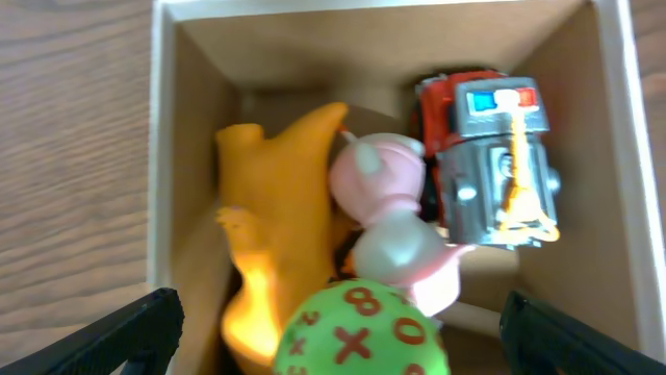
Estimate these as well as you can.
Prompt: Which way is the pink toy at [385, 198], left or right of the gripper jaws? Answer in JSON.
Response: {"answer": "right"}

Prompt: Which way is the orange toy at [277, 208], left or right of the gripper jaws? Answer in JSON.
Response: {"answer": "left"}

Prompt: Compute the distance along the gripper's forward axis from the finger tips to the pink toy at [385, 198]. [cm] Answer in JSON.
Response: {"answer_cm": 8.2}

